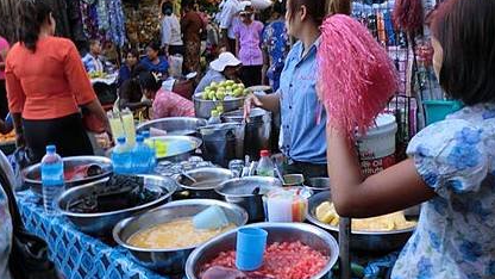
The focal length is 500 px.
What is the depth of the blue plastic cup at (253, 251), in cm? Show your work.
Edges: (250, 226), (250, 271)
True size ≈ 17.3 cm
Size in the image = 271 − 226 = 45 px
Distance = focal length × true size ÷ size in the image = 500 × 17.3 ÷ 45 = 192.2 cm
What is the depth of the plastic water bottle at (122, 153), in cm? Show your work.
Edges: (121, 137), (120, 174)
True size ≈ 22.6 cm
Size in the image = √((121 − 120)² + (174 − 137)²) = 37 px
Distance = focal length × true size ÷ size in the image = 500 × 22.6 ÷ 37 = 305.4 cm
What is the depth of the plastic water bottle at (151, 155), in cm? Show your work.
Edges: (149, 137), (152, 173)
True size ≈ 22.1 cm
Size in the image = √((152 − 149)² + (173 − 137)²) = 36 px
Distance = focal length × true size ÷ size in the image = 500 × 22.1 ÷ 36 = 306.9 cm
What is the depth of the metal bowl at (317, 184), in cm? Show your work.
Edges: (305, 185), (329, 182)
True size ≈ 13.5 cm
Size in the image = √((329 − 305)² + (185 − 182)²) = 24 px
Distance = focal length × true size ÷ size in the image = 500 × 13.5 ÷ 24 = 281.2 cm
